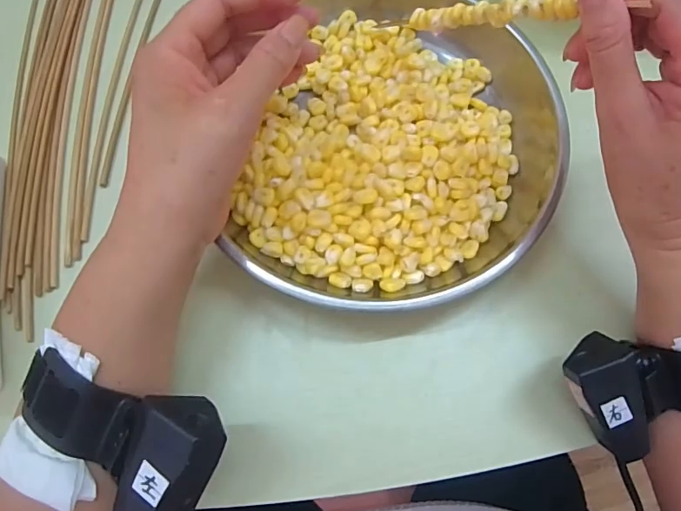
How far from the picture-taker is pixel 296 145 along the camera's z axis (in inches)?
11.65

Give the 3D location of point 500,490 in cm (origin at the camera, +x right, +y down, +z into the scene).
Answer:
(15.4, 23.4, 47.8)

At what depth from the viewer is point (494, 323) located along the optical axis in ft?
0.93

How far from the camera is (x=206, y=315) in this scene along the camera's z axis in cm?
28.2

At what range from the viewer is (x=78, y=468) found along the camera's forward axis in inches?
7.59

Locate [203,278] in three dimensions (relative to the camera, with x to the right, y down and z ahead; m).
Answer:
(-0.075, 0.012, 0.286)

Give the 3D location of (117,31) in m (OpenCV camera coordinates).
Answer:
(-0.160, -0.156, 0.330)

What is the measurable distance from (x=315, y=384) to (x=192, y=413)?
92 millimetres

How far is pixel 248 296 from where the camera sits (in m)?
0.28

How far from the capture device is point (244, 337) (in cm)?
28.0

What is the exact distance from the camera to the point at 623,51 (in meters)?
0.17

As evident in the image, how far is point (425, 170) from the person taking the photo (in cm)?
29.1

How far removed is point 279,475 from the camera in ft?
0.87
